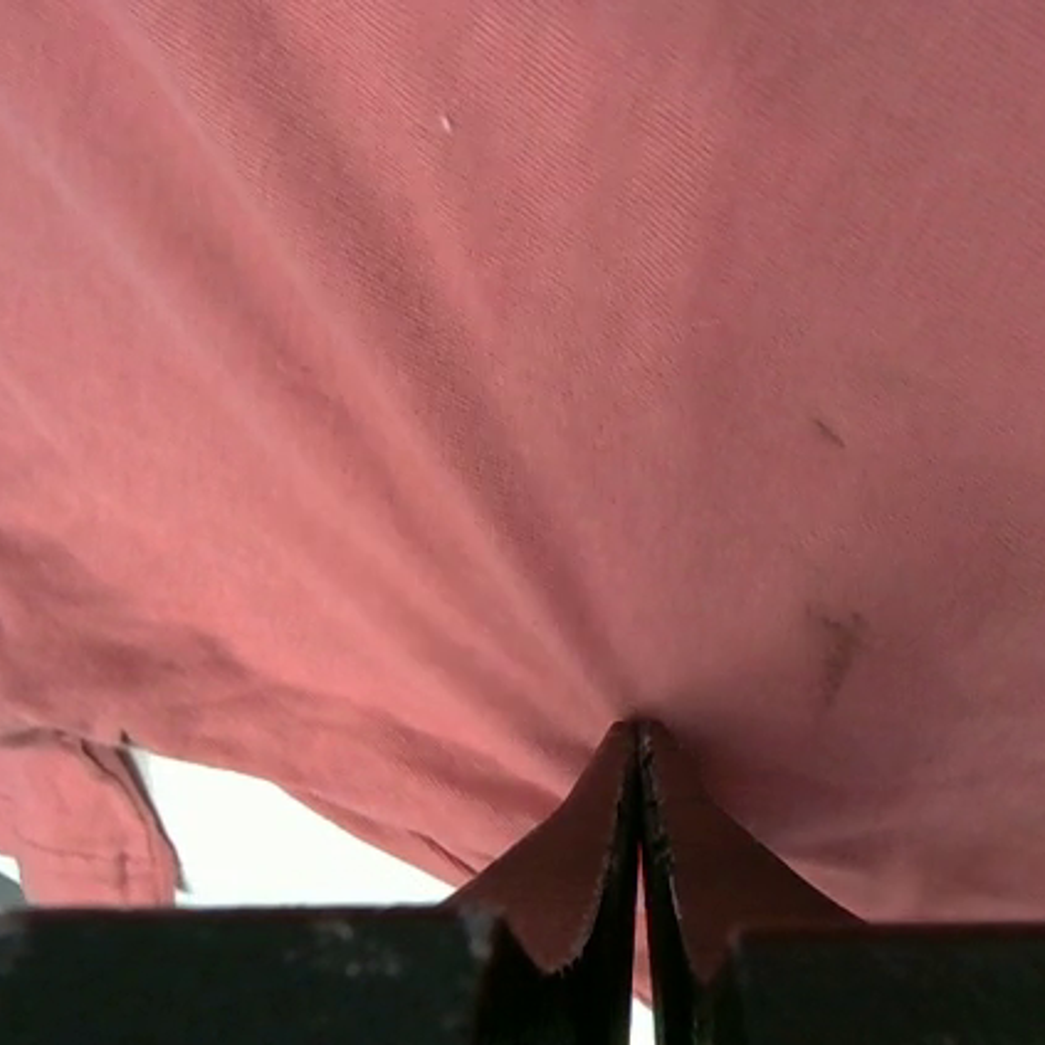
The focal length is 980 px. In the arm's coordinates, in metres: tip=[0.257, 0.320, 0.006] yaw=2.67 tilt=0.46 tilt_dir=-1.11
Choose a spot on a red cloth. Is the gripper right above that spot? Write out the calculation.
Red cloth: pixel (893, 396)
Going straight down, the gripper lands at: (643, 725)
Gap right in the picture ≈ 0.031 m
Gap up in the picture ≈ 0.060 m
Picture right, in the arm's axes = (cos(yaw), sin(yaw)) = (cos(2.67), sin(2.67)) = (-0.891, 0.454)
Picture up, in the arm's axes = (-sin(yaw), cos(yaw)) = (-0.454, -0.891)
Move = gap right × picture right + gap up × picture up = 0.031 × (-0.891, 0.454) + 0.060 × (-0.454, -0.891) = (-0.055, -0.039) m
New position = tip + move = (0.257, 0.320) + (-0.055, -0.039) = (0.202, 0.281) m
Distance to move = √((-0.055)² + (-0.039)²) = 0.067 m
Lined up (within 0.02 m)? 0.067 ≥ 0.02, so no
